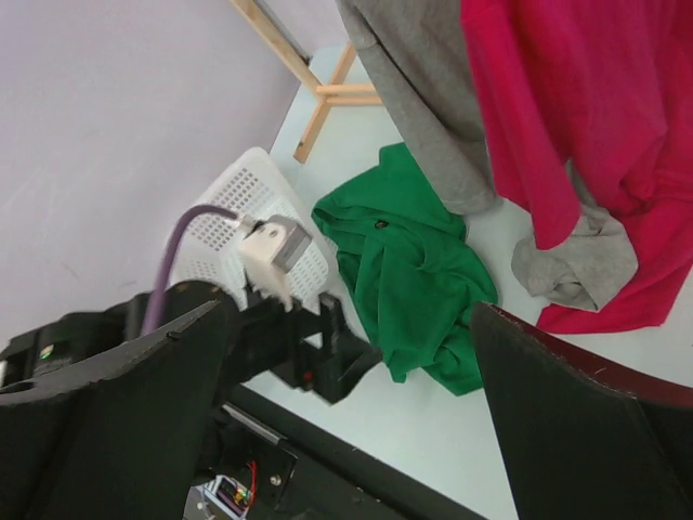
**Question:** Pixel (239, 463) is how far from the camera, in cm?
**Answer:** Looks like 60.2 centimeters.

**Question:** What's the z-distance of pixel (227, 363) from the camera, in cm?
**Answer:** Maybe 33.5 centimeters.

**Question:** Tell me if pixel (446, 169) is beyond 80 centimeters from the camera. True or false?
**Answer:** False.

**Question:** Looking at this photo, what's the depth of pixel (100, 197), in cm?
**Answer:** Approximately 71.2 centimeters.

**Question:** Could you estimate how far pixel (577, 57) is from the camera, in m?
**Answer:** 0.268 meters from the camera.

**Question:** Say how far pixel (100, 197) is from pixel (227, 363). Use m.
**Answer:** Looks like 0.535 meters.

